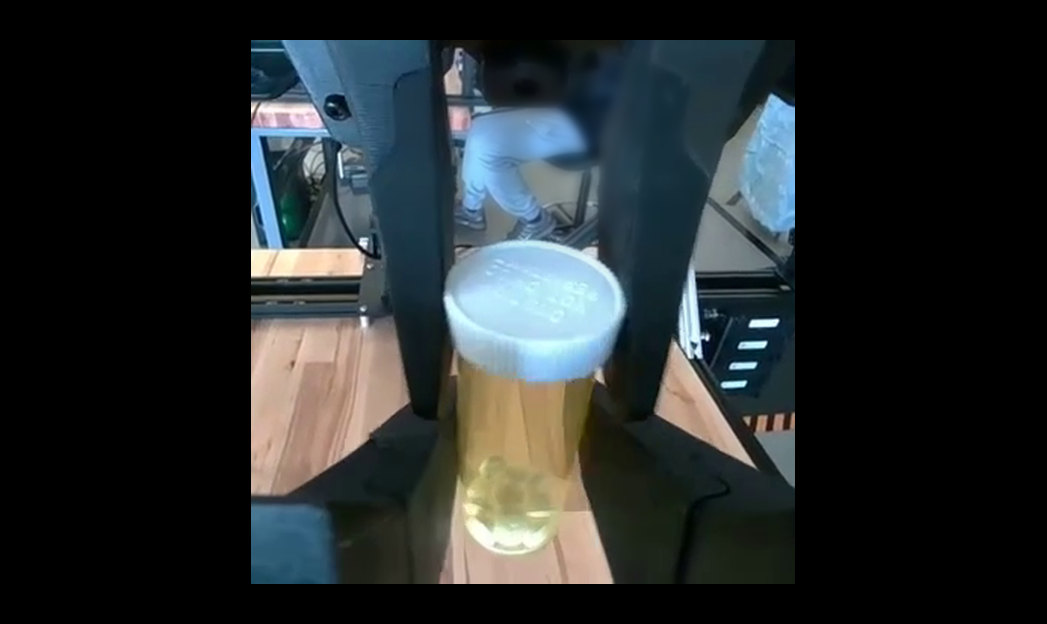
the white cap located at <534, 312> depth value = 3.1 in.
